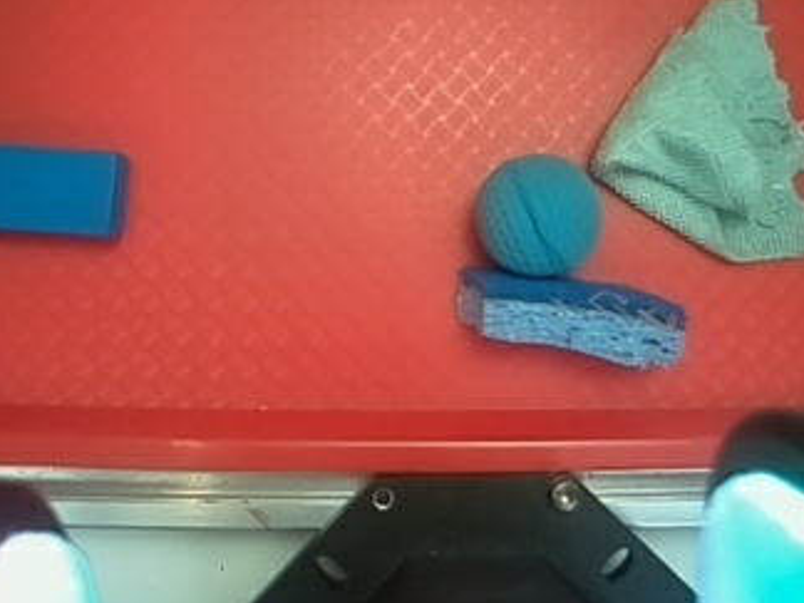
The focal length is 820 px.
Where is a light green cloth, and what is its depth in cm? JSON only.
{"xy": [703, 150], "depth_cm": 27.6}
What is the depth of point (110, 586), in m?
0.275
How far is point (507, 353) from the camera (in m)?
0.281
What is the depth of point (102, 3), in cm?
29.3
